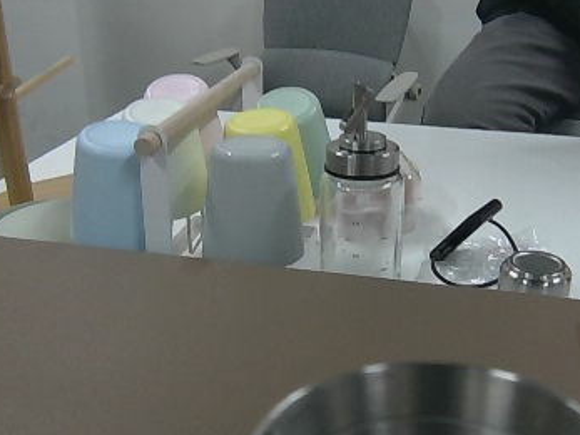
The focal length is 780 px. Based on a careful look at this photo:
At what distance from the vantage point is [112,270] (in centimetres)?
49.8

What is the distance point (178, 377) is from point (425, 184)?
1.893 feet

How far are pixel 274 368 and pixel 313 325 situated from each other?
0.149ft

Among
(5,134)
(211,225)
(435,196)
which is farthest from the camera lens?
(435,196)

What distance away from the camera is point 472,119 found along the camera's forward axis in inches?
46.04

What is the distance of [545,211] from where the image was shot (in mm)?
840

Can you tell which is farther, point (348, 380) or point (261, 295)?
point (261, 295)

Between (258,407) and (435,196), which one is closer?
(258,407)

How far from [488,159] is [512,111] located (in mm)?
231

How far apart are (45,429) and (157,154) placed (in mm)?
224

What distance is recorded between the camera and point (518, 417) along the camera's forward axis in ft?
0.70

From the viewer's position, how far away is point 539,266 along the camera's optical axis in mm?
604

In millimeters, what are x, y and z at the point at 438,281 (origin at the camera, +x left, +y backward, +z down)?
(-131, -677, 57)

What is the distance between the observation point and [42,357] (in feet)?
1.35

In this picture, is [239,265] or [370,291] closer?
[370,291]

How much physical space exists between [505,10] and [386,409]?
130.2 centimetres

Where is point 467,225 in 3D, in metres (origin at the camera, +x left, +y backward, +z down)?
(-0.158, -0.685, 0.007)

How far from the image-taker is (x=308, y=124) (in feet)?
2.10

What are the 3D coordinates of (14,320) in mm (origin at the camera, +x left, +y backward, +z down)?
(153, -445, 58)

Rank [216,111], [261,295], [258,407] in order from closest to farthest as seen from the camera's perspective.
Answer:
1. [258,407]
2. [261,295]
3. [216,111]

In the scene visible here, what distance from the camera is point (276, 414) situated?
0.683 ft

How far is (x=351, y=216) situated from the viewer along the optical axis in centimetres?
52.6

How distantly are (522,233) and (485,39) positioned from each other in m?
0.62
